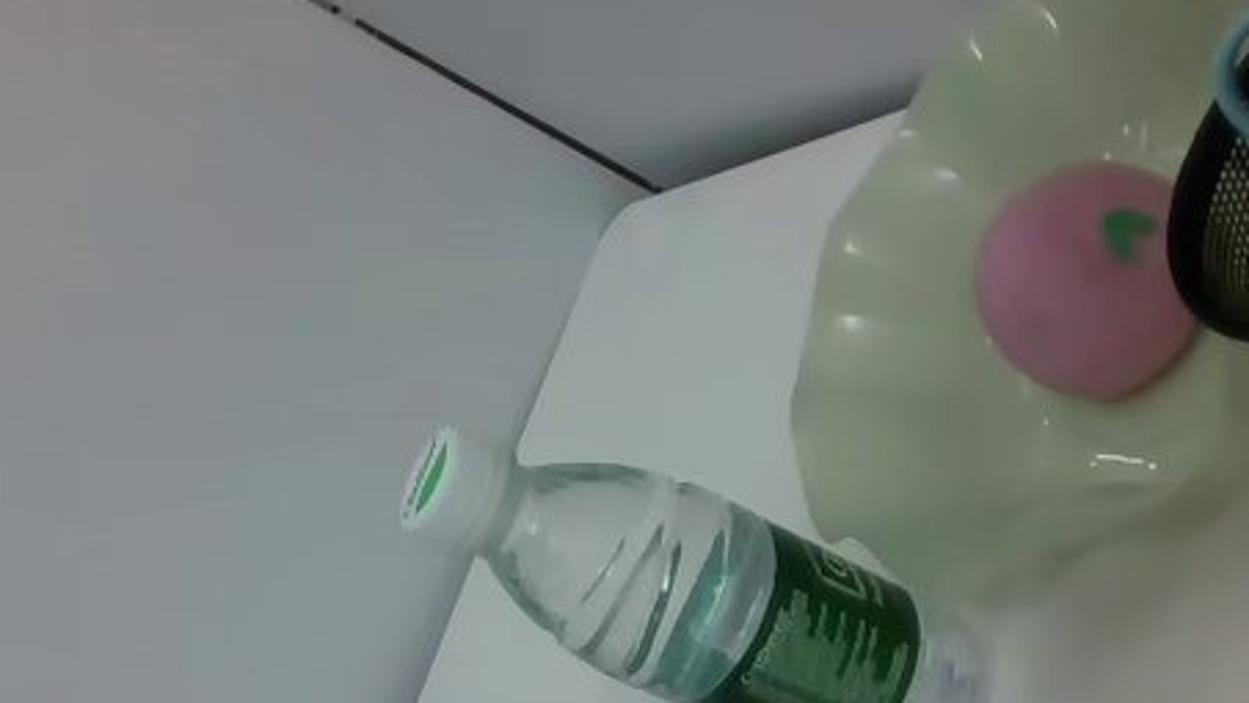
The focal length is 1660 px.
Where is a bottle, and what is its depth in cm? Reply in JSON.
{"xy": [712, 610], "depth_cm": 45.1}
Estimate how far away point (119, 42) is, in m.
0.807
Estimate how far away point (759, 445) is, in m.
0.666
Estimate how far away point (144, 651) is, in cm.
83.4
